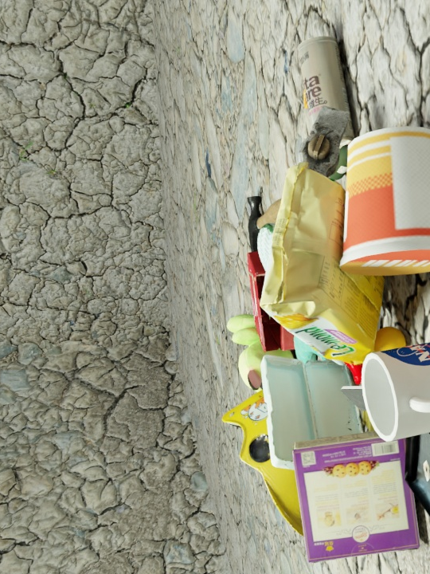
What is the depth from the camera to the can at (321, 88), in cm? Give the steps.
Edges: (324, 36), (342, 138)
Physical size across the line of sight: about 13.4 cm
Size in pixels = sqrt((342 - 324)^2 + (138 - 36)^2) = 104 px
Focal length: about 730 px
Depth = focal length * physical size / size in pixels = 730 * 13.4 / 104 = 94.1 cm
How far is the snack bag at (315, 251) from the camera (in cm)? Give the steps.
Edges: (340, 184), (310, 347)
Physical size across the line of sight: about 18.3 cm
Size in pixels = sqrt((340 - 310)^2 + (347 - 184)^2) = 166 px
Depth = focal length * physical size / size in pixels = 730 * 18.3 / 166 = 80.5 cm
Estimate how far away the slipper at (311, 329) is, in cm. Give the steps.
Edges: (257, 234), (330, 357)
Physical size across the line of sight: about 20.5 cm
Size in pixels = sqrt((330 - 257)^2 + (357 - 234)^2) = 143 px
Depth = focal length * physical size / size in pixels = 730 * 20.5 / 143 = 104.7 cm
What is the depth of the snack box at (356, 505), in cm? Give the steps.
Edges: (346, 435), (363, 555)
Physical size across the line of sight: about 15.2 cm
Size in pixels = sqrt((363 - 346)^2 + (555 - 435)^2) = 121 px
Depth = focal length * physical size / size in pixels = 730 * 15.2 / 121 = 91.7 cm
